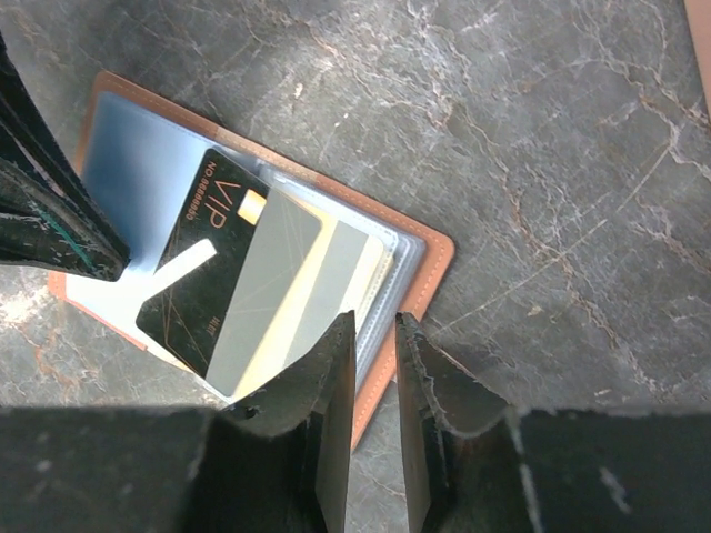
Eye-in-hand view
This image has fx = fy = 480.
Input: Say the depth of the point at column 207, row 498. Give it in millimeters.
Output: Looks like 32 mm.
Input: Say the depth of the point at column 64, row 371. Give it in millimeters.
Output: Looks like 240 mm.
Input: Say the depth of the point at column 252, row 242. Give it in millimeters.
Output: Looks like 178 mm.
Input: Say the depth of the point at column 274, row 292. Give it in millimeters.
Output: Looks like 180 mm.
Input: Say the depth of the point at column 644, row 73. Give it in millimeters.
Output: Looks like 147 mm.
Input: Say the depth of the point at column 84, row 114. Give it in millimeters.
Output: Looks like 205 mm.
